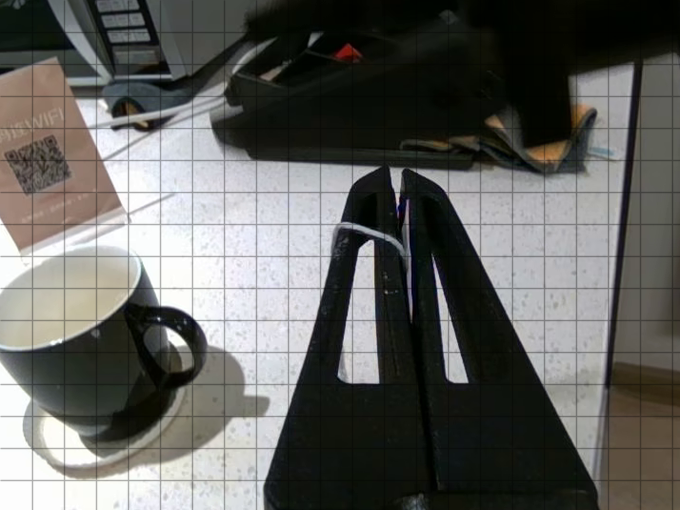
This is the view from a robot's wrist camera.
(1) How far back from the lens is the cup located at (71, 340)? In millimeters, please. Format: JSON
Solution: {"estimate_mm": 324}
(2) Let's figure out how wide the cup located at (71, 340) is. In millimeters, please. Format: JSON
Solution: {"estimate_mm": 118}
